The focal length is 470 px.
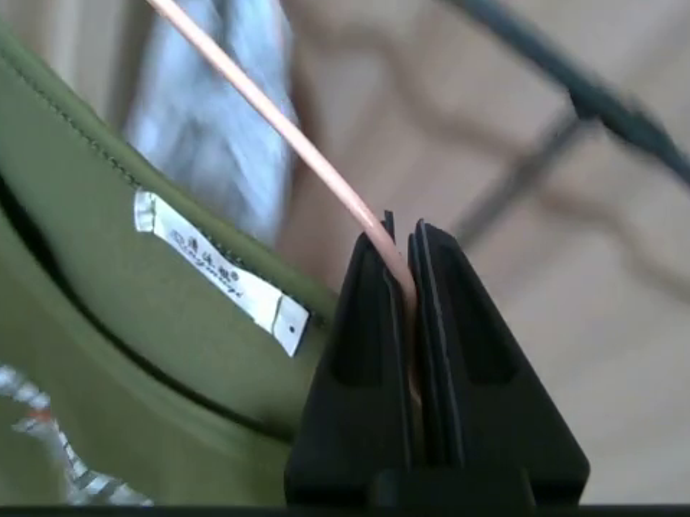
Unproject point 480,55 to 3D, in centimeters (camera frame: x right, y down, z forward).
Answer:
(17.3, -25.8, 58.6)

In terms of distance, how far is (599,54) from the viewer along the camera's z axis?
0.531 meters

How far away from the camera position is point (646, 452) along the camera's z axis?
0.897 m

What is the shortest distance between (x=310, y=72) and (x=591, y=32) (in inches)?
14.32

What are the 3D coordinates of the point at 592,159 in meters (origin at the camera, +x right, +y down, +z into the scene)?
(0.325, -0.130, 0.594)

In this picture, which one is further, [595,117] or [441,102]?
[441,102]

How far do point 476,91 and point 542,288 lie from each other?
335 millimetres

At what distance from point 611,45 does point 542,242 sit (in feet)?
0.928

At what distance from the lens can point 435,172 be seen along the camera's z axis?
0.702 meters

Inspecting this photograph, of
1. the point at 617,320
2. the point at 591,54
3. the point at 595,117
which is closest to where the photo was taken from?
the point at 595,117

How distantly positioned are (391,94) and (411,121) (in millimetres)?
49

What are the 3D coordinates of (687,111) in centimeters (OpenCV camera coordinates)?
(40.8, -17.5, 53.0)

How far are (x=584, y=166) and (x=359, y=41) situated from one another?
0.339 meters

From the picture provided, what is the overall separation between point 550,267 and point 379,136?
33.3cm

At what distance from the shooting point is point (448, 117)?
0.648 meters

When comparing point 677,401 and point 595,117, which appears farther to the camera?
point 677,401

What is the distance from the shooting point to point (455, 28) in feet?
1.873

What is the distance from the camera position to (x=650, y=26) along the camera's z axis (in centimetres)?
49.6

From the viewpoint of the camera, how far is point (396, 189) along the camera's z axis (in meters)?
0.744

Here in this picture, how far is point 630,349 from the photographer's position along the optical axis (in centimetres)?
76.0

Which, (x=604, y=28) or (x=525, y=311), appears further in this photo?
(x=525, y=311)

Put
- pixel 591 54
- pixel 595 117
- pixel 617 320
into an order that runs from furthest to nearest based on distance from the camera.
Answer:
pixel 617 320 → pixel 591 54 → pixel 595 117

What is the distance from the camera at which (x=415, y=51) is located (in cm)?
59.9
